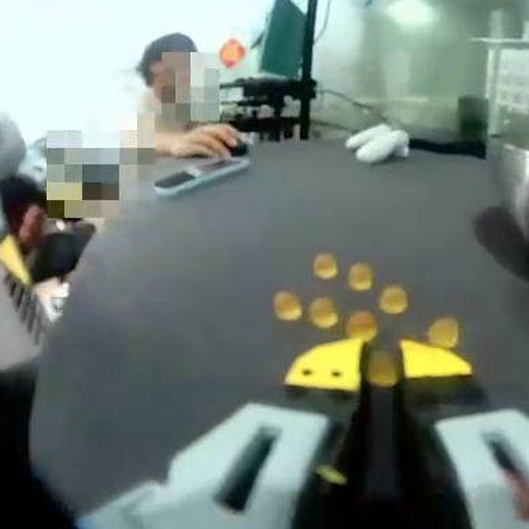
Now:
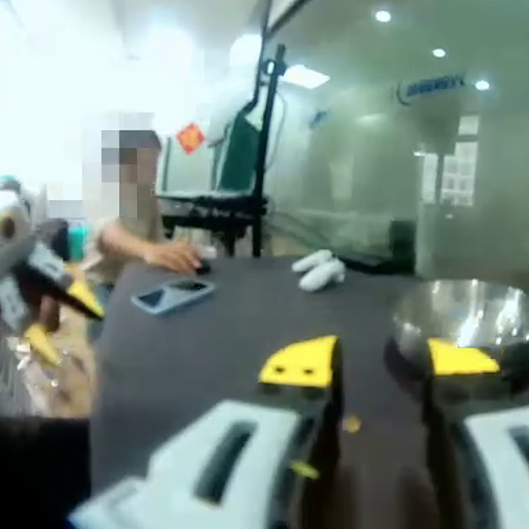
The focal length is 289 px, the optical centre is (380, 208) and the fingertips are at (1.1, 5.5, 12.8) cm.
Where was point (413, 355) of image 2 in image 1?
[524, 222]
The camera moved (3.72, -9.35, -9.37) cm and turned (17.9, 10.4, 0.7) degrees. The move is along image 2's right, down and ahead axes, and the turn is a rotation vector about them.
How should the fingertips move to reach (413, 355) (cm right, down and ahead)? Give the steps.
Same point in image 1: (524, 222)
Lens distortion: too large to triangulate
Depth by eye ≈ 27.3 cm
Right of the camera ≈ 3.4 cm
Down from the camera ≈ 15.4 cm
Offset = (right, down, depth) - fingertips = (3.4, 15.4, 27.3) - (1.1, 5.5, 12.8) = (2.3, 9.9, 14.5) cm
Between the fingers? no
